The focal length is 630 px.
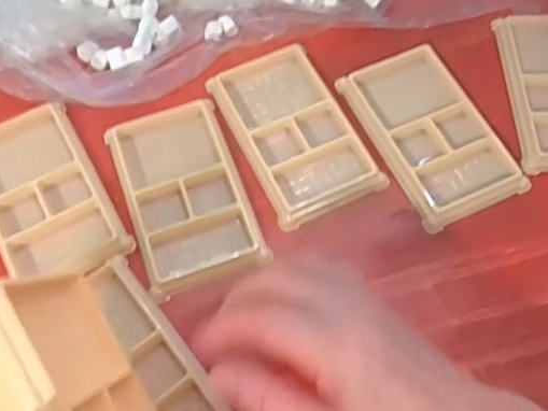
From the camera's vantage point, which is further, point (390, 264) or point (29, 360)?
point (390, 264)

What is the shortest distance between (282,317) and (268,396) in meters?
0.035

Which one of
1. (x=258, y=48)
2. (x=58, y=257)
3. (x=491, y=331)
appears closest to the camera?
(x=491, y=331)

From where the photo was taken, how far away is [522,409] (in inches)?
11.19

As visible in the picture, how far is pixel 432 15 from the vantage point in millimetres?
497

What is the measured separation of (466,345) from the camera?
38.4 cm

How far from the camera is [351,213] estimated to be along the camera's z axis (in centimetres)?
42.7

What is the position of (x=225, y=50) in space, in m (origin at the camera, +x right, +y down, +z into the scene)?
(-0.038, -0.122, 0.492)

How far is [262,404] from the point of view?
0.280 m

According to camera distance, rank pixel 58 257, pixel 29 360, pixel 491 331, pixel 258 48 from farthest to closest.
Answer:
pixel 258 48
pixel 58 257
pixel 491 331
pixel 29 360

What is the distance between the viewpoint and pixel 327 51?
49.3cm

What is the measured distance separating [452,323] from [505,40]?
8.90 inches

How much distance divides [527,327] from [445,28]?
0.241 metres

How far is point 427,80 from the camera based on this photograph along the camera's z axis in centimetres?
47.0

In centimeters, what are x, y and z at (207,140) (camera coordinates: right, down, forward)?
(-4.8, -4.7, 45.4)

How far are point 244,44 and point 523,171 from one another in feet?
0.753

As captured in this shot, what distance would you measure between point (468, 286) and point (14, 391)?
27.3 centimetres

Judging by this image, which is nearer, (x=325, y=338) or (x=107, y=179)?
(x=325, y=338)

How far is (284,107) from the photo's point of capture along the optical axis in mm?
468

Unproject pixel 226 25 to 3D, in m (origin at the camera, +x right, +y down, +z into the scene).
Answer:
(-0.037, -0.141, 0.492)

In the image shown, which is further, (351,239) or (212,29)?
(212,29)

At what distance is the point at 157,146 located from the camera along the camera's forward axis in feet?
1.492

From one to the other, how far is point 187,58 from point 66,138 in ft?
0.358
